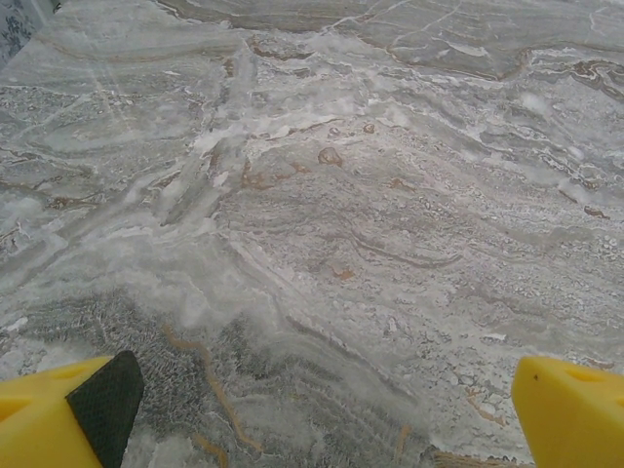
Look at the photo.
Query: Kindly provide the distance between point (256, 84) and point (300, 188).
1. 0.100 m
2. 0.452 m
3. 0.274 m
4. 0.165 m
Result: 1
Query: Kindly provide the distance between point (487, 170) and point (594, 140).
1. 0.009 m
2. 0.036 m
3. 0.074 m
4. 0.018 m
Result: 3
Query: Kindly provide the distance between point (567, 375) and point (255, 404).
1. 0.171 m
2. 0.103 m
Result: 2
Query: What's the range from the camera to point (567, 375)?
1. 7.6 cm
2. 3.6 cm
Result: 1
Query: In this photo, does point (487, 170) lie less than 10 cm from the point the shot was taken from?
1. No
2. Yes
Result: 1
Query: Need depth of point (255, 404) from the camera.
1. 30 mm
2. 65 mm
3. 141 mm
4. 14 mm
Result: 3
